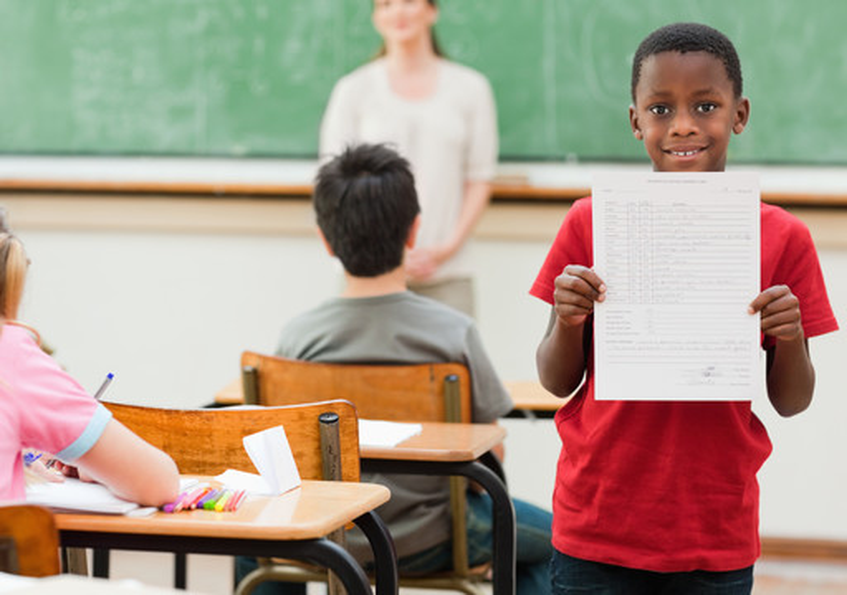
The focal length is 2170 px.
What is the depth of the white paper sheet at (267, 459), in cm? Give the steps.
Opposite edges: (261, 430), (282, 493)
Physical span ≈ 9.9 cm
Span in pixels = √((282 − 261)² + (493 − 430)²) = 66 px
Distance = focal length × physical span / span in pixels = 2170 × 9.9 / 66 = 325.5 cm
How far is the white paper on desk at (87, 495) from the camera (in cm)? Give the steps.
Opposite edges: (24, 496), (137, 506)
Physical span ≈ 16.4 cm
Span in pixels = √((137 − 24)² + (506 − 496)²) = 113 px
Distance = focal length × physical span / span in pixels = 2170 × 16.4 / 113 = 314.9 cm
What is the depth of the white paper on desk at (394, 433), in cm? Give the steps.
Opposite edges: (358, 427), (421, 431)
Physical span ≈ 10.7 cm
Span in pixels = √((421 − 358)² + (431 − 427)²) = 63 px
Distance = focal length × physical span / span in pixels = 2170 × 10.7 / 63 = 368.6 cm
